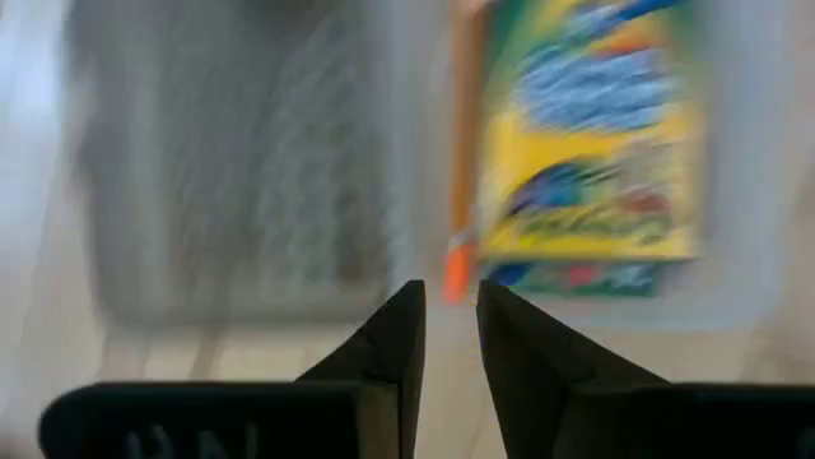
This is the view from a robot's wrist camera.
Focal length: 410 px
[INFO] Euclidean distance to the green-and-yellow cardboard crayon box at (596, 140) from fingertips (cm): 12
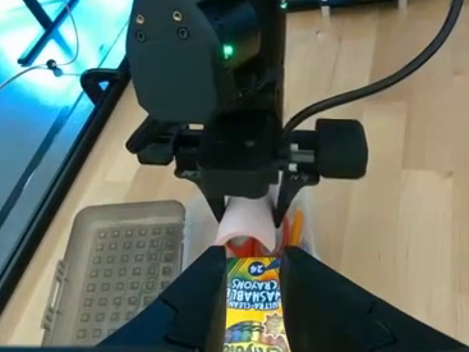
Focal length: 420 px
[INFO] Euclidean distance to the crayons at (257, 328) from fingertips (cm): 24
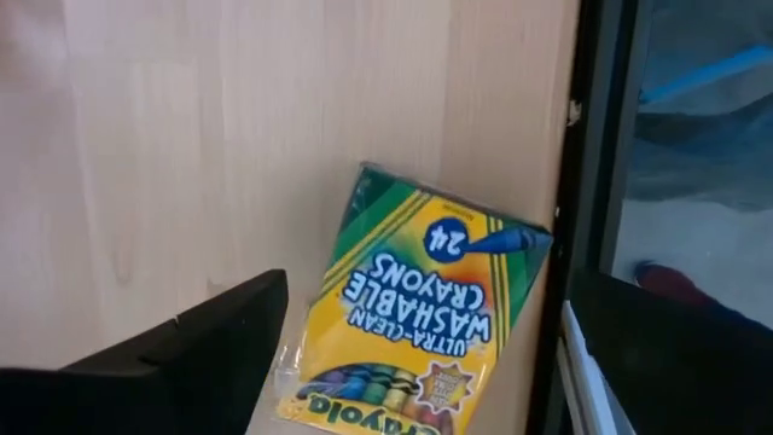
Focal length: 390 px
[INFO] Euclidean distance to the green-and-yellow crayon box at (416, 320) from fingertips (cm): 3
